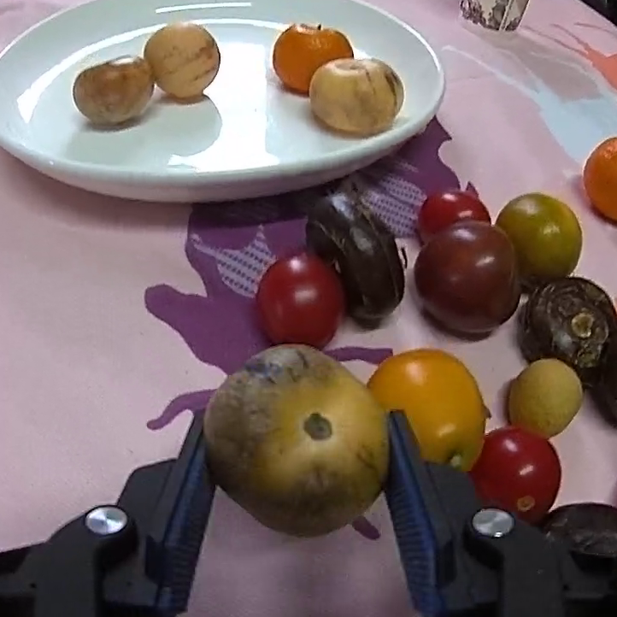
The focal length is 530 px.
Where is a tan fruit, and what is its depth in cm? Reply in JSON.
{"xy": [298, 439], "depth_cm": 9.7}
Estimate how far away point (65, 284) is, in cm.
18.6
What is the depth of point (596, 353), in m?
0.169
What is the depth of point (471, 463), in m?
0.129
